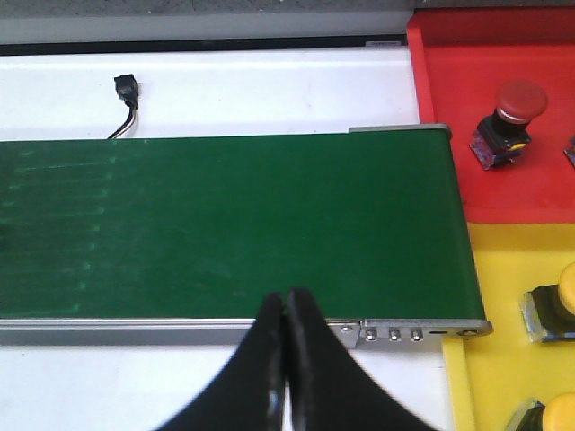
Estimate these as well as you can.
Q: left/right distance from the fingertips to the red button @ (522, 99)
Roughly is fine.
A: Right by 177 mm.
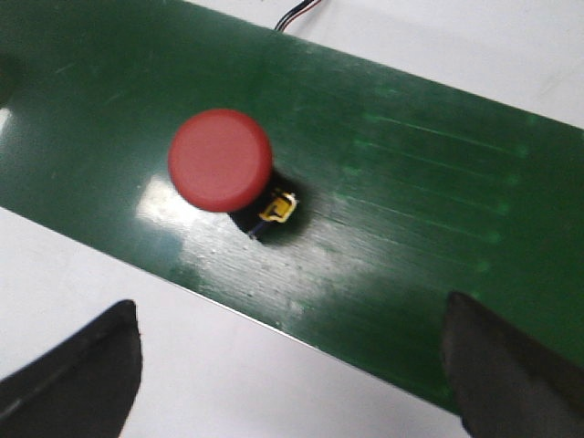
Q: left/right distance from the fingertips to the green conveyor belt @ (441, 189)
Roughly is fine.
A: Right by 71 mm.
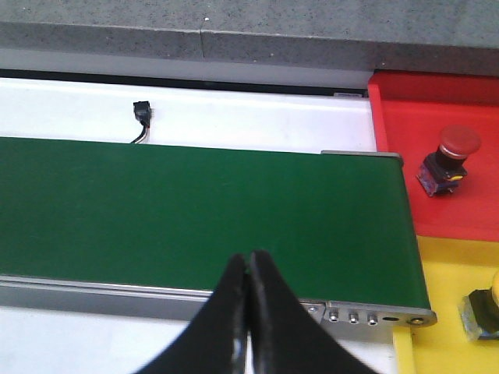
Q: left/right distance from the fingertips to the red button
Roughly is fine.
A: Right by 201 mm.
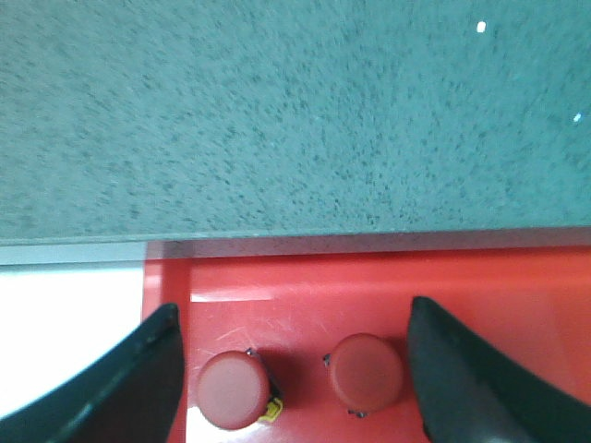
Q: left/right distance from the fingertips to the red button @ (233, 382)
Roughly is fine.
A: Left by 34 mm.
